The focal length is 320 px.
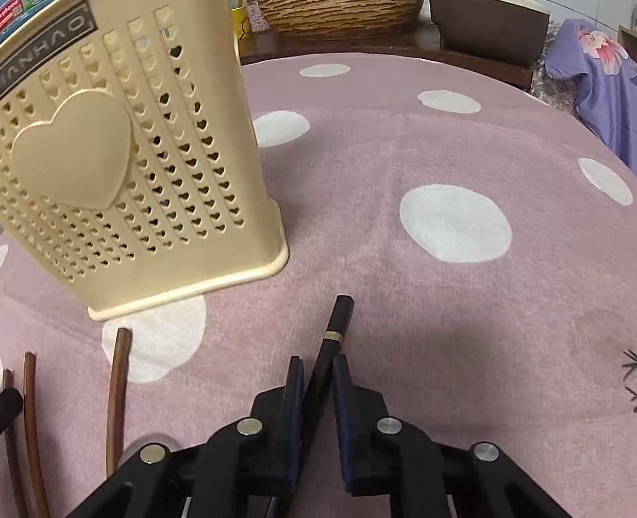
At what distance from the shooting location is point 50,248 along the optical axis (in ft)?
0.371

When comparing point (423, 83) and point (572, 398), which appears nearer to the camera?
point (572, 398)

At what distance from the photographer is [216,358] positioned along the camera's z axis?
0.136 m

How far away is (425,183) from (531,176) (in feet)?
0.305

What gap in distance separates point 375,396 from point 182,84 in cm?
11.8

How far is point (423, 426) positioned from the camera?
0.106 meters

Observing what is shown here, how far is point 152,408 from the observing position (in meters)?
0.121

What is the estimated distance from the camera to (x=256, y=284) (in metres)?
0.161

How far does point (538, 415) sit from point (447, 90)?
34.2cm

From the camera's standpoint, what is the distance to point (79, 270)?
0.427 feet

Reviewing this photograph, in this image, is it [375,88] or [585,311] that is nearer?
[585,311]

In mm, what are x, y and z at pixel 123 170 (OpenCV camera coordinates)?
(-72, -34, 99)

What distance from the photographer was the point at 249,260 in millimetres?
157

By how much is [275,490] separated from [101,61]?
131 mm

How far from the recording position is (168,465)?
59 millimetres

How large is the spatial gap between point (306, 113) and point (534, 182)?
213 mm

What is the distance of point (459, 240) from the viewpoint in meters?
0.164

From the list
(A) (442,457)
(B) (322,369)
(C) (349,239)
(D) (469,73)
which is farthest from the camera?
(D) (469,73)

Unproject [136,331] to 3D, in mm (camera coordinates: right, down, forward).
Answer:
(-100, 38, 150)

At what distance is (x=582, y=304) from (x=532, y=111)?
0.270 m

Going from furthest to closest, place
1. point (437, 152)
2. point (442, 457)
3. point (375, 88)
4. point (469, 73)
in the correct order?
point (469, 73)
point (375, 88)
point (437, 152)
point (442, 457)

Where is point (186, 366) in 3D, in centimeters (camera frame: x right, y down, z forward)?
(-6.3, 5.0, 13.4)

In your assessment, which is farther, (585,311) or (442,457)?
(585,311)
